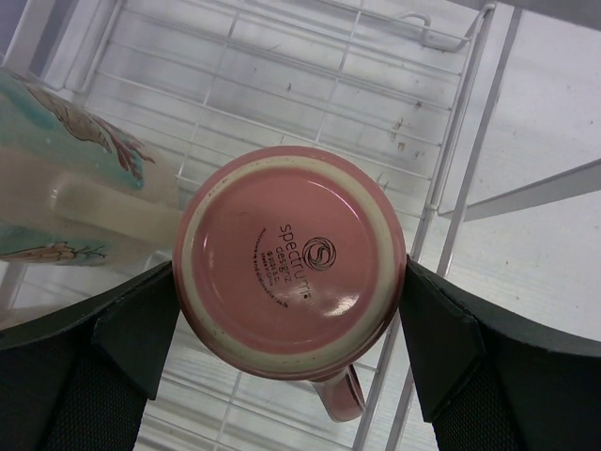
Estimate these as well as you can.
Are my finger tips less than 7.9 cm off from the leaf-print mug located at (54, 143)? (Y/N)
N.
